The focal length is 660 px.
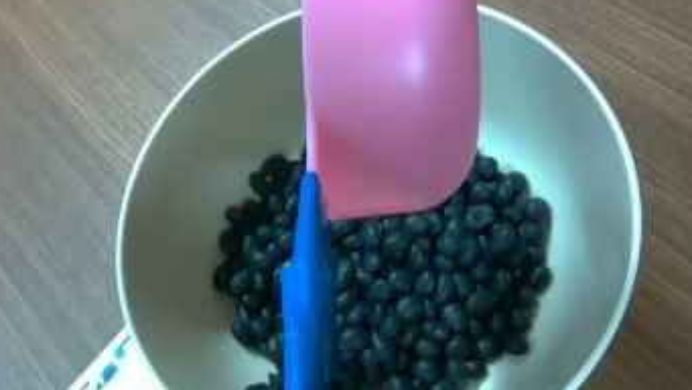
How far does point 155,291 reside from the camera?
0.755ft

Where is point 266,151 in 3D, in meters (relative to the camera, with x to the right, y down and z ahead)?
(-0.034, -0.019, 0.279)

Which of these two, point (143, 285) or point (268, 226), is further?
point (268, 226)

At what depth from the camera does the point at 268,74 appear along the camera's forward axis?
0.26 meters

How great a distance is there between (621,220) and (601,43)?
16.5 centimetres

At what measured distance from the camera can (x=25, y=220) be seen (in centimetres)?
36.6

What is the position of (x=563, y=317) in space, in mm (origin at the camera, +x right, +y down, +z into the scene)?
(74, 42, 227)

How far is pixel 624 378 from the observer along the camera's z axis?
0.27 meters

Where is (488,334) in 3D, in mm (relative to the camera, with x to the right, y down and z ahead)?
(51, 50, 241)

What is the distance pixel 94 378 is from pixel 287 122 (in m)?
0.15

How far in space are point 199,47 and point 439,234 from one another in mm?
214

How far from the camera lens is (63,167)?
0.38 m

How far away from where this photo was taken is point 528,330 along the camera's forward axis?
24.0 centimetres

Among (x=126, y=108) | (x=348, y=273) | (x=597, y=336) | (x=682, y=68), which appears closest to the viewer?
(x=597, y=336)

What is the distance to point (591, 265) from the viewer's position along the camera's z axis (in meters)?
0.21

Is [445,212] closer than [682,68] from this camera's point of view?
Yes

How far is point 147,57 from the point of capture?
1.300 ft

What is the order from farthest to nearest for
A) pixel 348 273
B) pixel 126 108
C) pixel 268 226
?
pixel 126 108 > pixel 268 226 > pixel 348 273

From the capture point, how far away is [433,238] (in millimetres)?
248

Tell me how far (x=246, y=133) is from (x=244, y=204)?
3.0 cm

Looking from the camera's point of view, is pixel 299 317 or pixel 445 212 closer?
pixel 299 317

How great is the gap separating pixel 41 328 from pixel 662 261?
29.7 cm

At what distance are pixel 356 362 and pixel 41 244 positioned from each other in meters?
0.21
